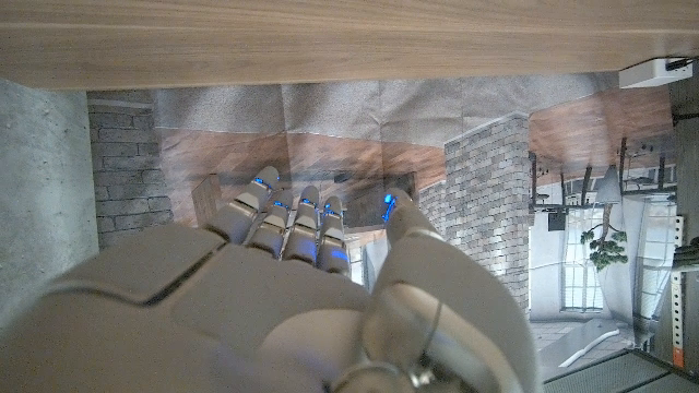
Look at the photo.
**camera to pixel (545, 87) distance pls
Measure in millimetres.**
About 653 mm.

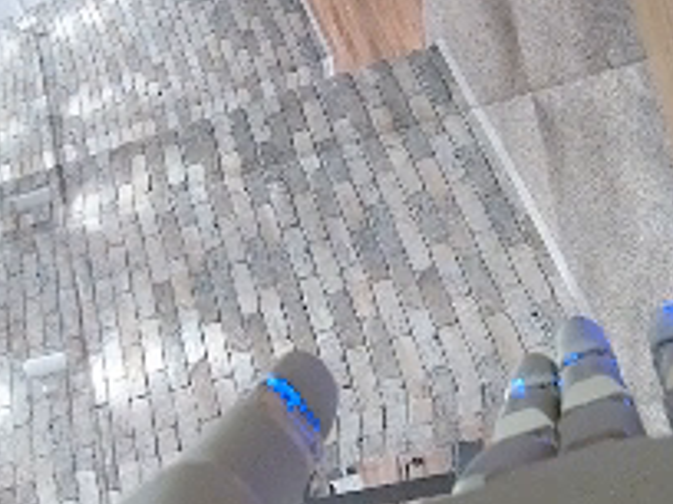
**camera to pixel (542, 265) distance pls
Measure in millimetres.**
About 519 mm.

